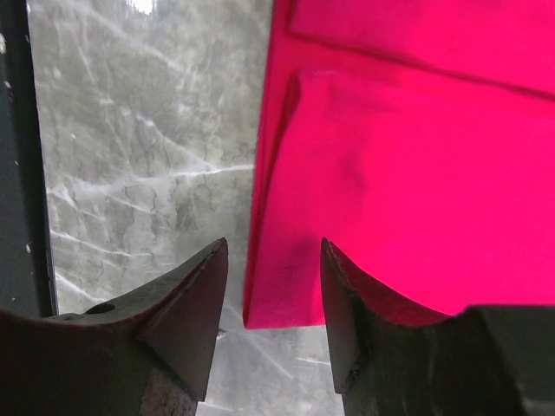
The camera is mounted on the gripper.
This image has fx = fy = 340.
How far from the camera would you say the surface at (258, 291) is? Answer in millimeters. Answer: 163
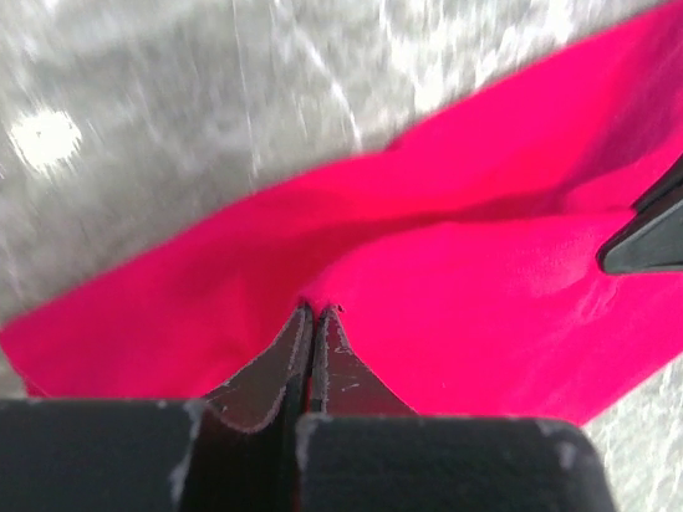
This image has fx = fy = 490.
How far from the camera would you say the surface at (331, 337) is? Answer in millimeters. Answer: 115
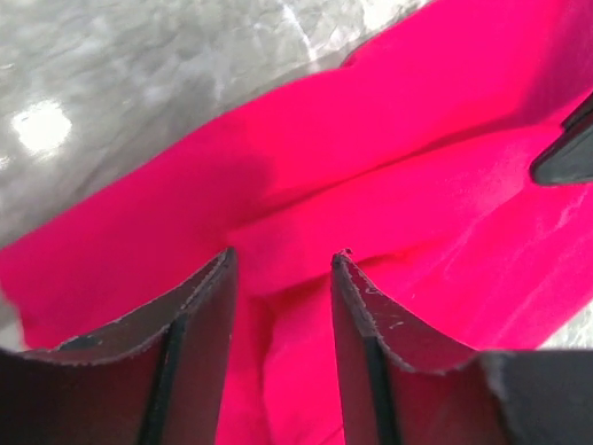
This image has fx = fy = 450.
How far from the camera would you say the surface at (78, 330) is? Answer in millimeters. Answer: 174
